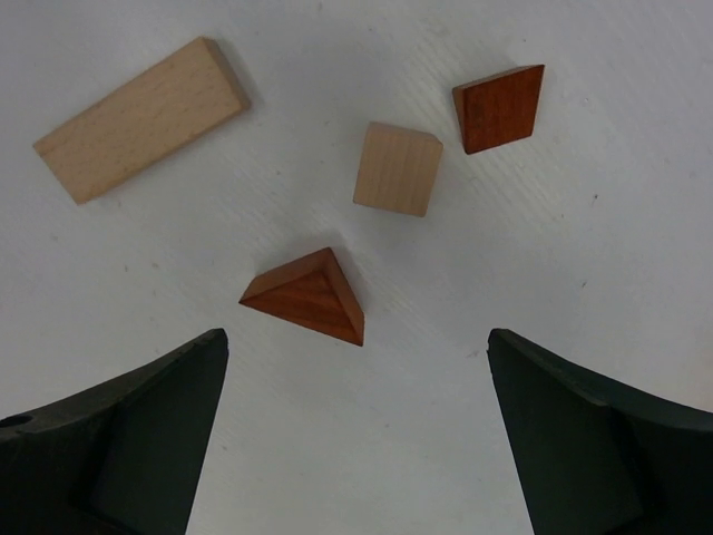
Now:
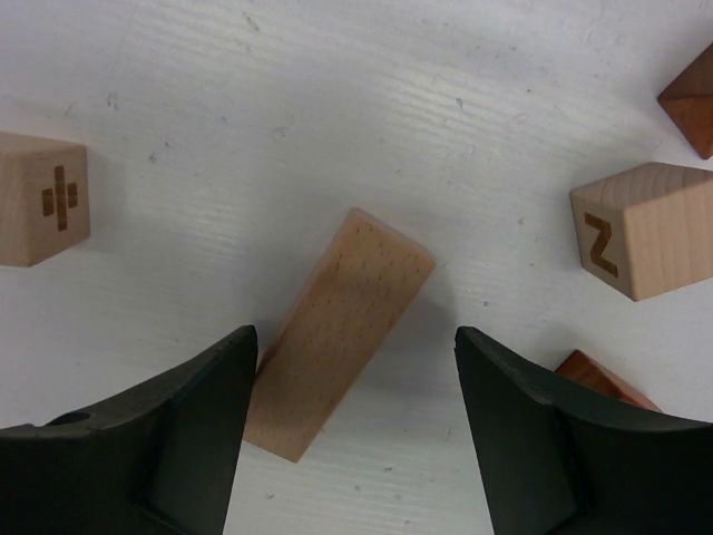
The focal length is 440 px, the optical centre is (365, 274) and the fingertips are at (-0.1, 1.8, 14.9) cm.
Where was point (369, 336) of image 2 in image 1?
[174, 134]
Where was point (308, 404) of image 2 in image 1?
[106, 160]
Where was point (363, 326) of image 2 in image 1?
[172, 123]
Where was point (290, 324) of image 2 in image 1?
[118, 90]
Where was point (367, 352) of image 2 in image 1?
[167, 147]
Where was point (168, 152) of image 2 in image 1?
out of view
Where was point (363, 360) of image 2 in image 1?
[162, 152]
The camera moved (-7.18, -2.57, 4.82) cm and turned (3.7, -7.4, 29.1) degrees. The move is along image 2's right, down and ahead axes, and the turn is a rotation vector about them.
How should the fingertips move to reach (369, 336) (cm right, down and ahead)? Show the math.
Same point in image 1: (174, 134)
Lens distortion: small
Corrected for the turn = (174, 134) rotated by (-3.7, 7.4, -29.1) degrees = (204, 259)
Shift in x = 204 - 369 = -165 px
Pixels from centre = 204 - 365 = -161 px
Depth = (focal length × move right - pixels from centre × move ahead) / shift = (440 × (-7.18) - (-161) × 4.82) / (-165) = (-3159.2 - (-776.02)) / (-165) = -2383.18 / (-165) = 14.4 cm
Right of the camera = (x - centre x) × depth / focal length = (369 - 365) × 14.4 / 440 = 0.1 cm
Down from the camera = (y - centre y) × depth / focal length = (336 - 274) × 14.4 / 440 = 2.0 cm
From the fingertips = (right, down, depth) - fingertips = (0.1, 2.0, 14.4) - (-0.1, 1.8, 14.9) = (0.2, 0.2, -0.5) cm
Between the fingers? yes
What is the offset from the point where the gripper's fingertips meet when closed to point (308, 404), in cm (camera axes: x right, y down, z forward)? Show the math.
Same point in image 1: (106, 160)
Lens distortion: small
Corrected for the turn = (106, 160) rotated by (-3.7, 7.4, -29.1) degrees = (163, 311)
Shift in x = 163 - 308 = -145 px
Pixels from centre = 163 - 365 = -202 px
Depth = (focal length × move right - pixels from centre × move ahead) / shift = (440 × (-7.18) - (-202) × 4.82) / (-145) = (-3159.2 - (-973.64)) / (-145) = -2185.56 / (-145) = 15.1 cm
Right of the camera = (x - centre x) × depth / focal length = (308 - 365) × 15.1 / 440 = -2.0 cm
Down from the camera = (y - centre y) × depth / focal length = (404 - 274) × 15.1 / 440 = 4.5 cm
From the fingertips = (right, down, depth) - fingertips = (-2.0, 4.5, 15.1) - (-0.1, 1.8, 14.9) = (-1.9, 2.7, 0.2) cm
Between the fingers? no
